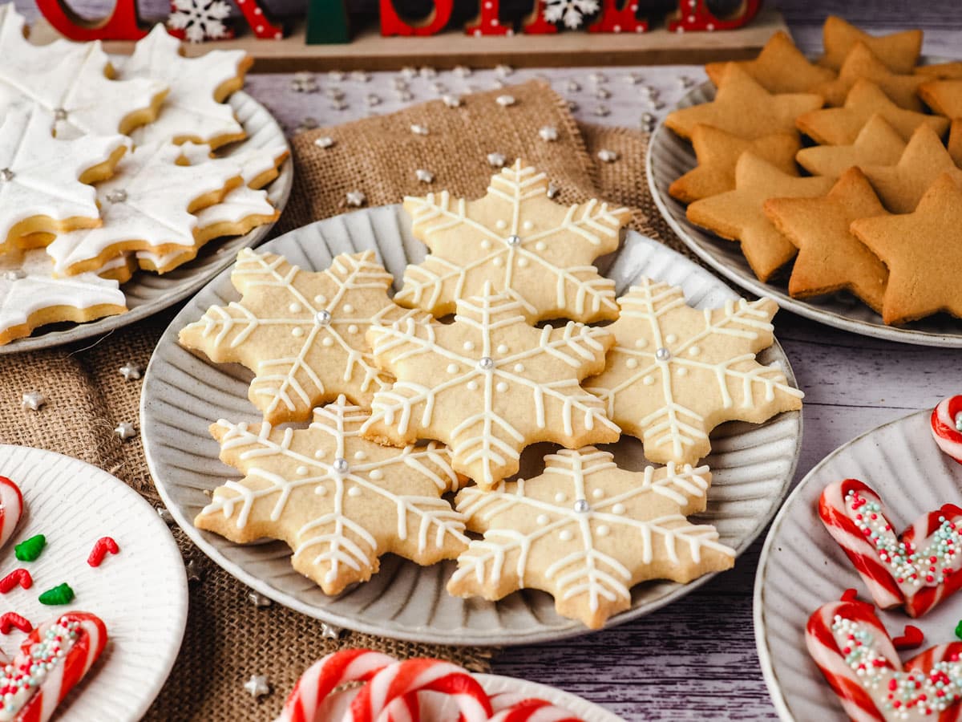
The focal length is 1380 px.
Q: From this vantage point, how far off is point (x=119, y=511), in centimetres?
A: About 43.5 centimetres.
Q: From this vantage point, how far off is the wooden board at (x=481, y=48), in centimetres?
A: About 65.4 centimetres.
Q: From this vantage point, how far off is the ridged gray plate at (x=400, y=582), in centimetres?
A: About 42.2 centimetres.
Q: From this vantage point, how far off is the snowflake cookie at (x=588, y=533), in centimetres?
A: About 41.2 centimetres.
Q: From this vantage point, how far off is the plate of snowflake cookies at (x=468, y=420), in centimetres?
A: About 43.4 centimetres.
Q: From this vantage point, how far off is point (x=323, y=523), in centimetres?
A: About 41.5 centimetres.
